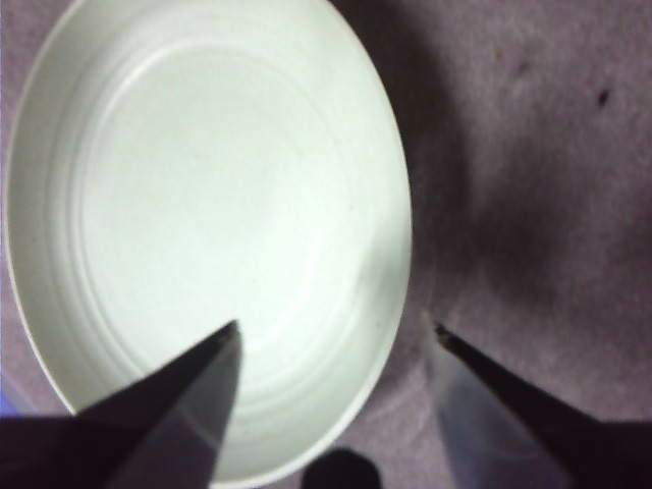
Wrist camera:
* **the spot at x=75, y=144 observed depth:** 0.22 m.
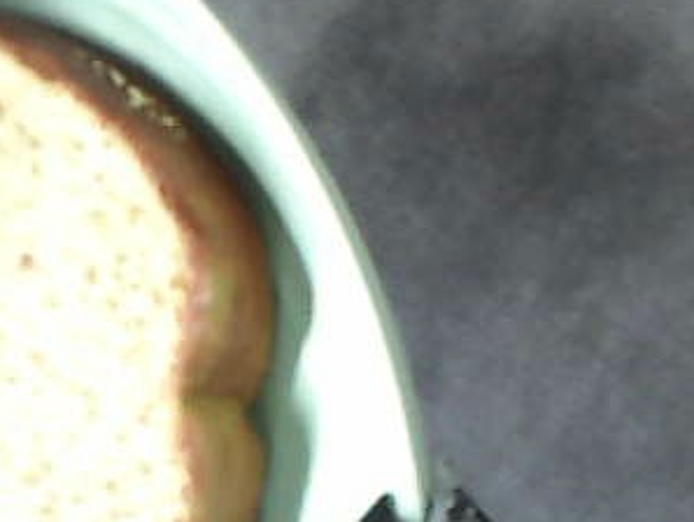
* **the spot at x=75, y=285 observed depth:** 0.16 m.
